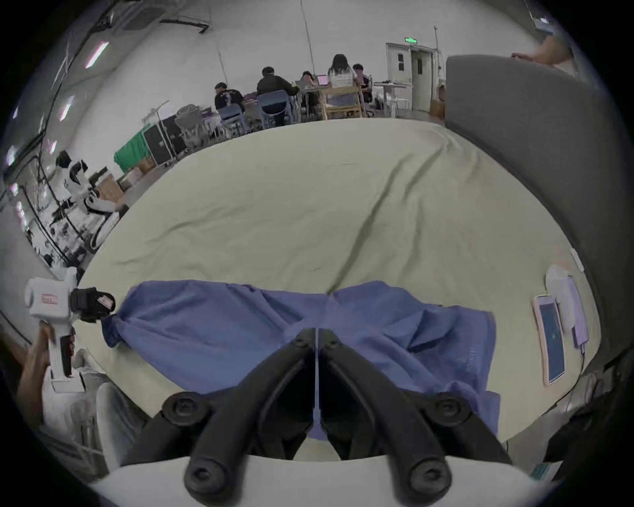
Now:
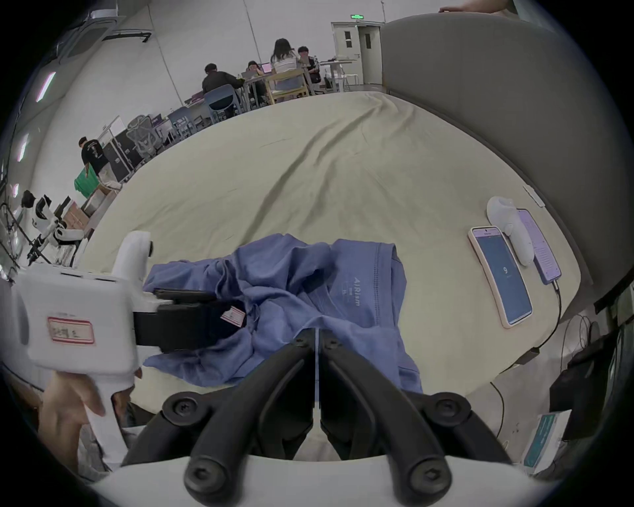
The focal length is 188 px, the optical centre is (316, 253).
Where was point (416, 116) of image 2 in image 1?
[481, 160]
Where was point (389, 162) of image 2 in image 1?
[470, 214]
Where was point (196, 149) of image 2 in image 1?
[254, 151]
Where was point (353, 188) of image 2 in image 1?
[444, 240]
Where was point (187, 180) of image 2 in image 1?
[248, 184]
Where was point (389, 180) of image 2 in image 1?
[473, 235]
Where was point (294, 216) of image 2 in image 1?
[390, 261]
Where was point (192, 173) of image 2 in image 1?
[253, 178]
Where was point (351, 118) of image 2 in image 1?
[423, 153]
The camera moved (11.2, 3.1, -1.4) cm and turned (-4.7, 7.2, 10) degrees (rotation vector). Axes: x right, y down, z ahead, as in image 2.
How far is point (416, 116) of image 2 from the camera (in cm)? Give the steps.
Match in image 1: (481, 160)
Lens distortion: too large to triangulate
Depth by eye ≈ 53.4 cm
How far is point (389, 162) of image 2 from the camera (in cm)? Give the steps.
Match in image 1: (470, 214)
Lens distortion: too large to triangulate
Depth by eye ≈ 35.3 cm
